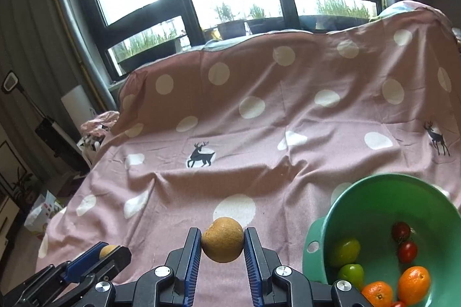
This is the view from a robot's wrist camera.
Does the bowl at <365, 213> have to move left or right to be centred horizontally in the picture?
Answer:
left
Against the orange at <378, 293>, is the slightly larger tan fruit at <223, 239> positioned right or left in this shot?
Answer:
left
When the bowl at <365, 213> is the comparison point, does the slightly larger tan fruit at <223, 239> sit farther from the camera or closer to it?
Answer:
closer
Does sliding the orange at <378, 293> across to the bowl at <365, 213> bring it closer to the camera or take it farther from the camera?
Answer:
farther
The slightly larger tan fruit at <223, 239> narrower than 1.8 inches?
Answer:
yep
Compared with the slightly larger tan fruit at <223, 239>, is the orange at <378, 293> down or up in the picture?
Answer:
down
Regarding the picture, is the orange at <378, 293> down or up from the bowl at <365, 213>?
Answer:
down
